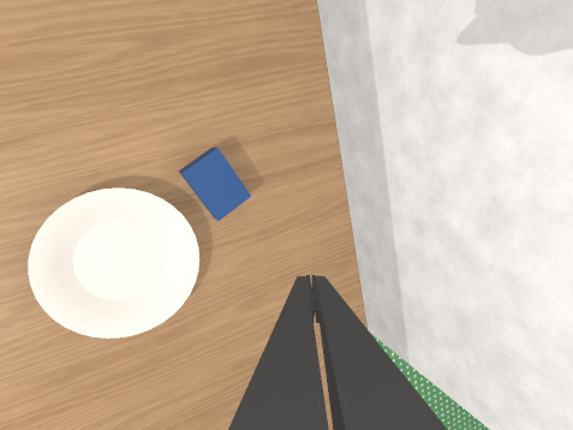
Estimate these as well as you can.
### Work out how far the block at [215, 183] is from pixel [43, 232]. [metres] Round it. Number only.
0.18

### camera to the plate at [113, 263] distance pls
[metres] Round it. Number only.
0.41

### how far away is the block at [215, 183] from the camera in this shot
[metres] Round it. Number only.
0.42

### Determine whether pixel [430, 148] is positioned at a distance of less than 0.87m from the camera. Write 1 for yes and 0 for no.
1

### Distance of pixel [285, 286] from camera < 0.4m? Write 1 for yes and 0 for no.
0

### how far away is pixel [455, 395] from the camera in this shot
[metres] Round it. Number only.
0.77

